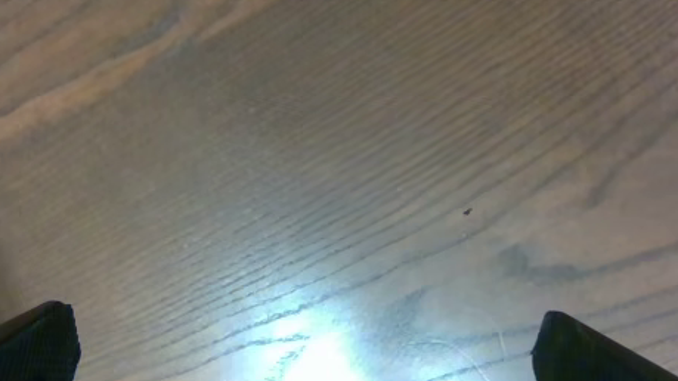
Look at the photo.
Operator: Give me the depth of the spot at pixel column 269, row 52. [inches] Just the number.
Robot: 10.1
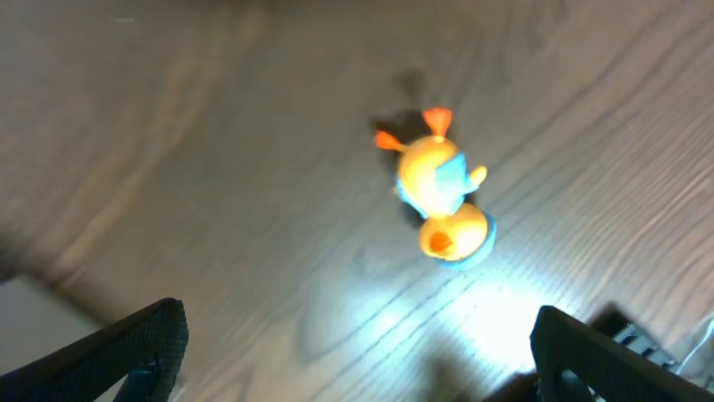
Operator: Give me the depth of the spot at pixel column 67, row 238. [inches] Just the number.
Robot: 13.0
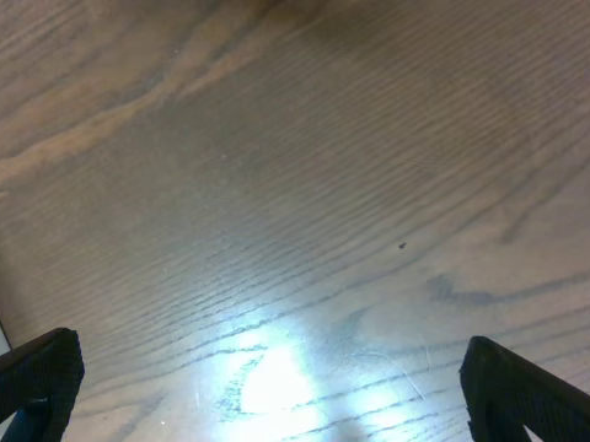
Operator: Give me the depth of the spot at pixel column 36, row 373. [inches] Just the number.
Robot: 3.0
